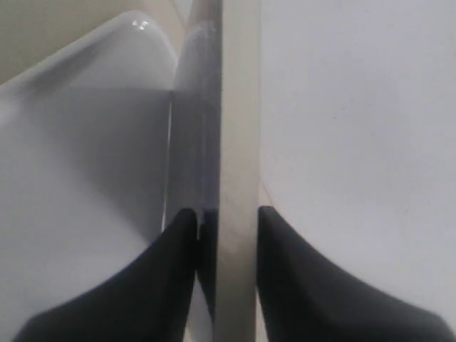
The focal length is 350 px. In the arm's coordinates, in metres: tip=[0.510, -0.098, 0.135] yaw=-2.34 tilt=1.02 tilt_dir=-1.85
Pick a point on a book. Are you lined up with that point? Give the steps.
Book: pixel (239, 128)
Going straight down, the gripper lands at: (13, 216)
Offset right in the image ≈ -0.019 m (measured in the arm's xy plane; from this camera angle, the point appears right of the landing spot)
Offset up in the image ≈ 0.038 m
Image right, in the arm's axes = (cos(yaw), sin(yaw)) = (cos(-2.34), sin(-2.34)) = (-0.696, -0.718)
Image up, in the arm's axes = (-sin(yaw), cos(yaw)) = (0.718, -0.696)
Move = offset right * image right + offset up * image up = -0.019 * (-0.696, -0.718) + 0.038 * (0.718, -0.696) = (0.041, -0.013) m
Goal = tip + move = (0.510, -0.098) + (0.041, -0.013) = (0.551, -0.111) m
Distance to move = sqrt(0.041^2 + (-0.013)^2) = 0.043 m
Lined up (within 0.02 m)? 0.043 >= 0.02, so no
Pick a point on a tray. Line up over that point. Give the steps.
Tray: pixel (78, 157)
Going straight down, the gripper lands at: (13, 216)
Offset right in the image ≈ 0.041 m
Offset up in the image ≈ 0.037 m
Image right, in the arm's axes = (cos(yaw), sin(yaw)) = (cos(-2.34), sin(-2.34)) = (-0.696, -0.718)
Image up, in the arm's axes = (-sin(yaw), cos(yaw)) = (0.718, -0.696)
Move = offset right * image right + offset up * image up = 0.041 * (-0.696, -0.718) + 0.037 * (0.718, -0.696) = (-0.002, -0.055) m
Goal = tip + move = (0.510, -0.098) + (-0.002, -0.055) = (0.508, -0.153) m
Distance to move = sqrt((-0.002)^2 + (-0.055)^2) = 0.055 m
Already lined up (within 0.02 m)? 0.055 >= 0.02, so no
